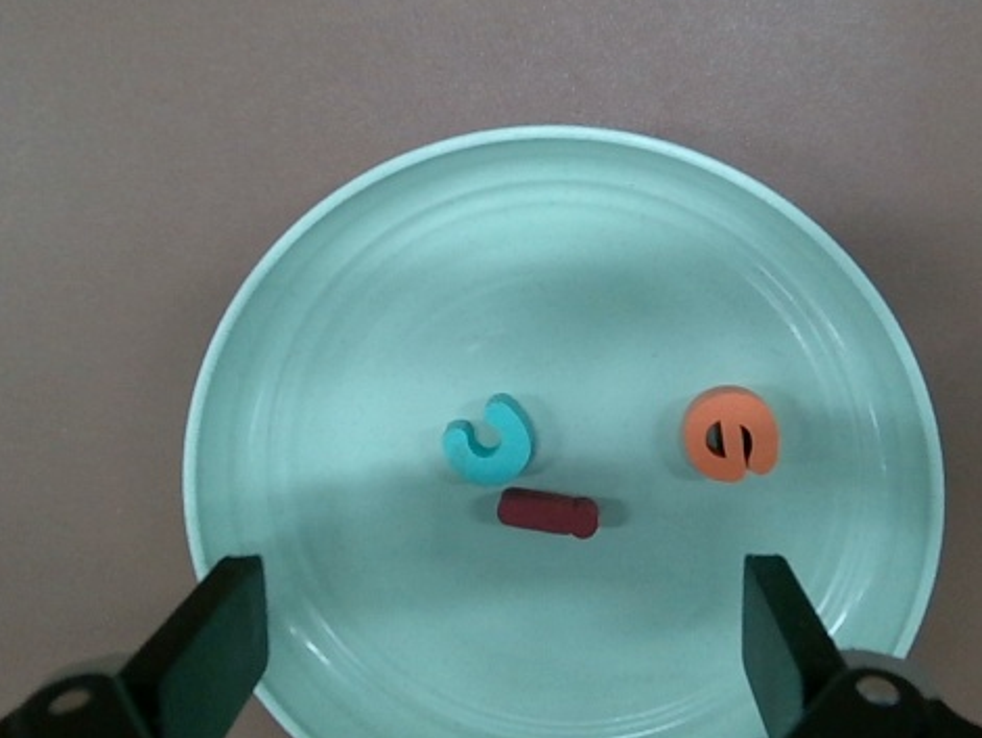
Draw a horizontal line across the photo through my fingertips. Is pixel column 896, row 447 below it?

No.

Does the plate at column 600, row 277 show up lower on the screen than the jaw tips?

No.

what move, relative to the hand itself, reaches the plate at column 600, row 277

The move is 0.9 inches right, 2.1 inches up and 2.5 inches forward.

